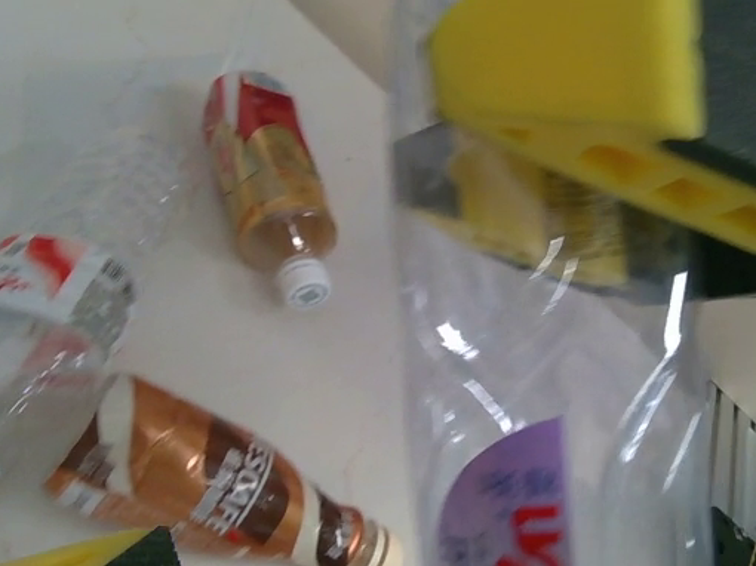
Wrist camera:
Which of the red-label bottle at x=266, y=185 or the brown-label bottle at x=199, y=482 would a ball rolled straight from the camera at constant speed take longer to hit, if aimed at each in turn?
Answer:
The red-label bottle.
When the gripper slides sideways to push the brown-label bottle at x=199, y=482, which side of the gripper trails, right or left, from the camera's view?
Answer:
Right.
